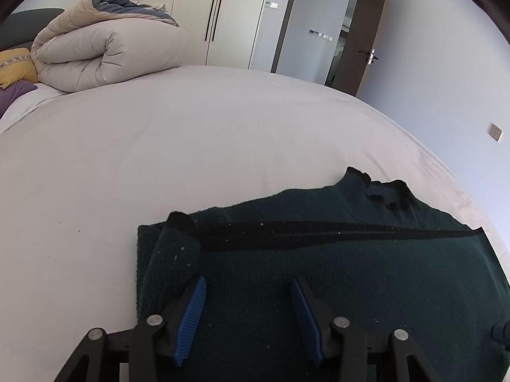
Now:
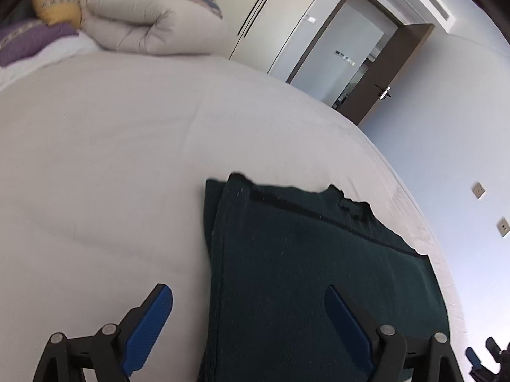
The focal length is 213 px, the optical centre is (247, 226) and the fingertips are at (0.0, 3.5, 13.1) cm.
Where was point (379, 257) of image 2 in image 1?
[439, 261]
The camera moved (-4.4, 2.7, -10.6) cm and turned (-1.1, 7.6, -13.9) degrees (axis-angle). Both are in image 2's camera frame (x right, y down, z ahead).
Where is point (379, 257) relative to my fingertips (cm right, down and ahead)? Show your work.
Same point in image 1: (439, 261)
Lens distortion: too large to triangulate
Estimated depth ≈ 27.4 cm
Right of the camera ≈ 19.9 cm
Down from the camera ≈ 4.7 cm
From the fingertips = (right, down, depth) − fingertips = (19.9, 4.7, 27.4) − (0.0, 3.5, 13.1) = (19.9, 1.2, 14.3) cm
Would the fingertips close on that exact spot? no
